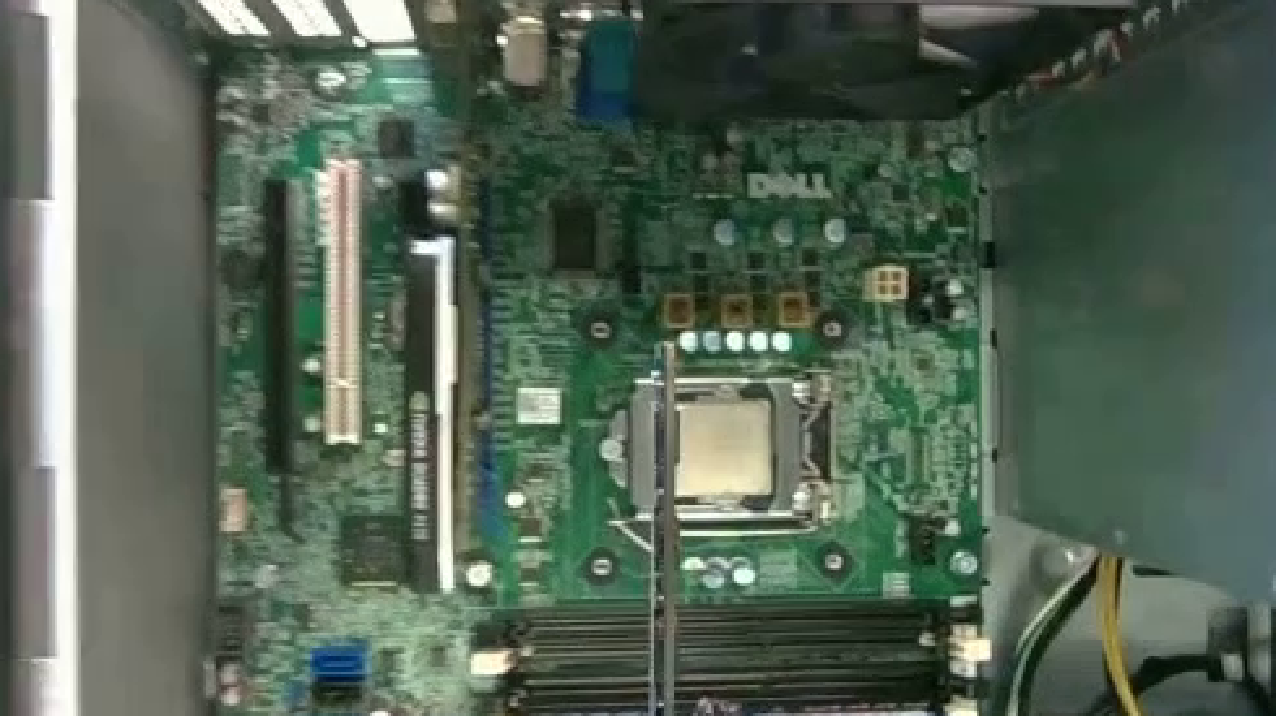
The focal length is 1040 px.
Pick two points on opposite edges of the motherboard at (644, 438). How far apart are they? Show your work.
Real size ≈ 24.2 cm
Opposite edges: (220, 438), (977, 438)
Size in pixels = 977 - 220 = 757 px
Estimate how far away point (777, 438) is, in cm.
32.6
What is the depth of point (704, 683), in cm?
32.6
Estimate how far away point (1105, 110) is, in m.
0.277
